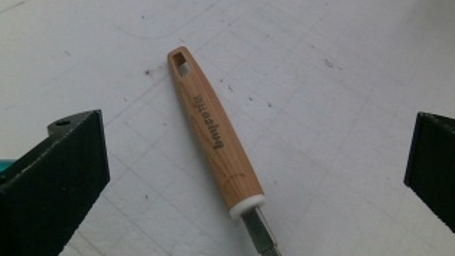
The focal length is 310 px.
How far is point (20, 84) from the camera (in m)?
0.197
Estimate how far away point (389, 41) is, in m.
0.296
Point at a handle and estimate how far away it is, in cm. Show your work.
Location: (233, 171)
Endpoints: (196, 138), (230, 122)
Span in the image = sqrt((230 - 196)^2 + (138 - 122)^2) = 38 px
Real span: about 2.2 cm
Distance = focal length * real span / span in the image = 310 * 2.2 / 38 = 17.9 cm
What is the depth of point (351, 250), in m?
0.176
